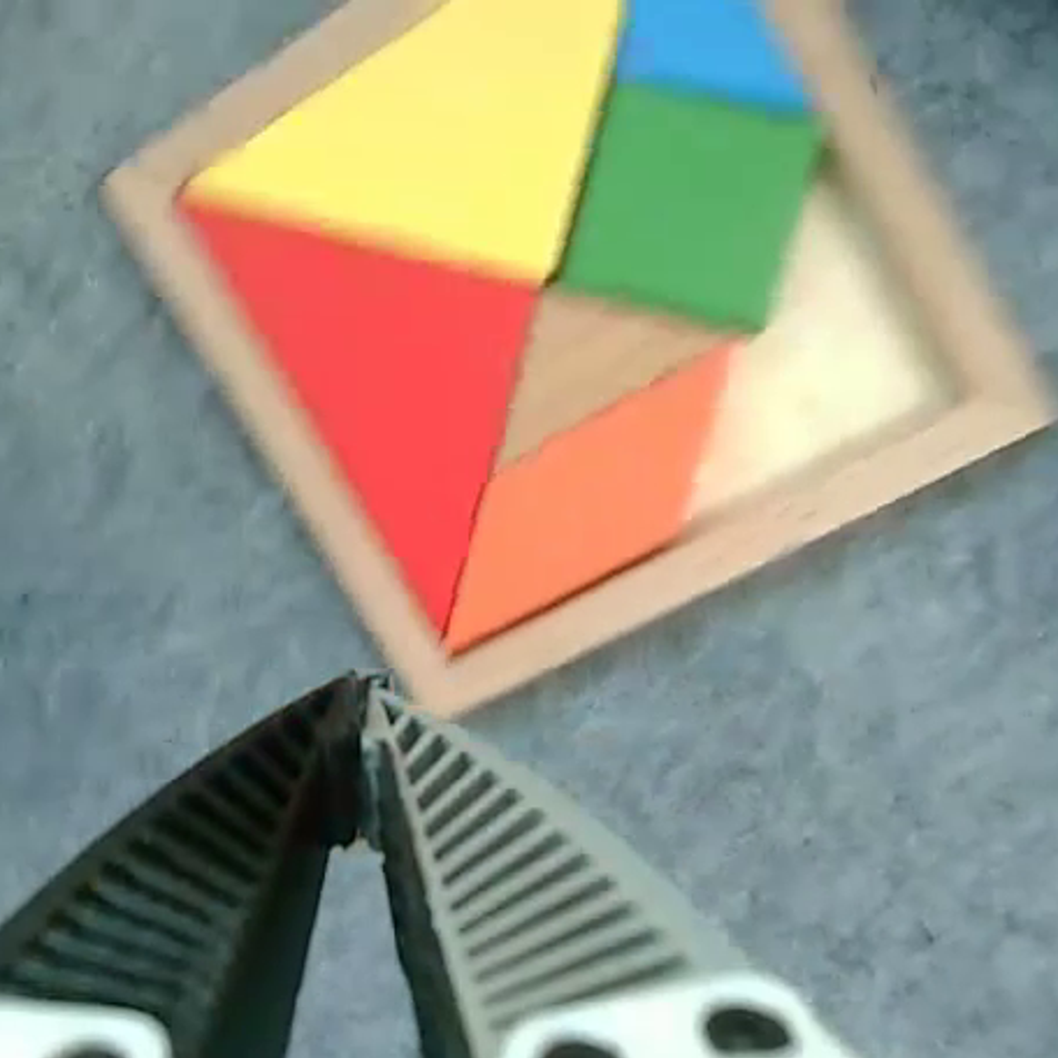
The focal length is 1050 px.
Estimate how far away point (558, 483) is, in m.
0.187
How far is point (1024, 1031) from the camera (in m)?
0.199
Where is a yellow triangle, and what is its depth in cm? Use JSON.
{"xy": [444, 151], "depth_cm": 18.1}
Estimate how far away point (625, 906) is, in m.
0.088
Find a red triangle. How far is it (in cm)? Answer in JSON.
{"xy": [397, 349], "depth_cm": 18.7}
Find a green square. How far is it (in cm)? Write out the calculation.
Pixel: (697, 179)
Edges: (662, 307), (717, 101)
Apparent span = √((717 - 662)² + (307 - 101)²) = 213 px
Real span ≈ 3.4 cm
Distance from the camera = focal length · real span / apparent span = 1050 · 3.4 / 213 = 16.8 cm
